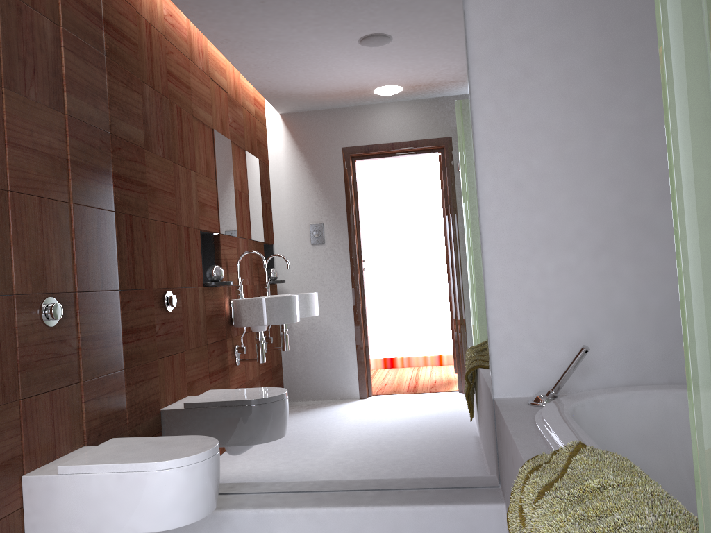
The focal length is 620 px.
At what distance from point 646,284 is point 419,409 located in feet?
3.11

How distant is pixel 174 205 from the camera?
245 centimetres

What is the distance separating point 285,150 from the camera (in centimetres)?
239

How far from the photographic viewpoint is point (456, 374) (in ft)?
7.53

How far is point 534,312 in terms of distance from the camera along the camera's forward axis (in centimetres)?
228

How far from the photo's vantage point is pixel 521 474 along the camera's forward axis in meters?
1.41

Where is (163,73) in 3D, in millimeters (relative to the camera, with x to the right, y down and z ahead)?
(-768, -771, 2463)

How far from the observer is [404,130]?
2335mm

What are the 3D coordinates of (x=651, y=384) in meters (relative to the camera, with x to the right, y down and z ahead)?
(1.07, 0.43, 2.23)

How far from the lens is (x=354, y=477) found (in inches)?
92.0

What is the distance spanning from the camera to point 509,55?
231 centimetres

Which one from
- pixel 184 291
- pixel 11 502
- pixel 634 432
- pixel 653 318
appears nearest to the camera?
pixel 11 502

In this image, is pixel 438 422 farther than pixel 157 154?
No

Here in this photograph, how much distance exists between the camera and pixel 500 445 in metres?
2.16

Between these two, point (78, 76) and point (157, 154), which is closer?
point (78, 76)

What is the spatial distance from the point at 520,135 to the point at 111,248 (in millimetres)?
1639

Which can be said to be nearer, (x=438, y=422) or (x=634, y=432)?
(x=634, y=432)

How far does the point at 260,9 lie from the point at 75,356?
58.2 inches

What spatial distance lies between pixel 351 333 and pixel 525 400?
681 millimetres

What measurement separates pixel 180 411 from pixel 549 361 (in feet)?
4.71

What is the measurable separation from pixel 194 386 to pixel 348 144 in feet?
3.68

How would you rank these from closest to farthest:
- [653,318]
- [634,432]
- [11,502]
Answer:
[11,502], [634,432], [653,318]

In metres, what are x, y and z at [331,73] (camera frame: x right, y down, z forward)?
(-0.09, -0.74, 2.37)
